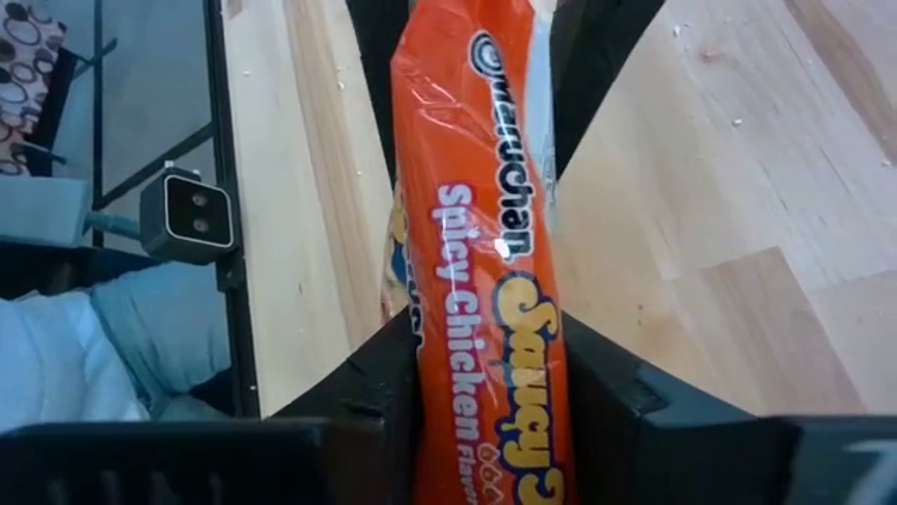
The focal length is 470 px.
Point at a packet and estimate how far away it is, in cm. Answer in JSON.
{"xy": [477, 226], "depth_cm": 7.6}
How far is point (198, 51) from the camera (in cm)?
192.8
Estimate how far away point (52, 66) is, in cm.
244.3
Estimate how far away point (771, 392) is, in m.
0.169
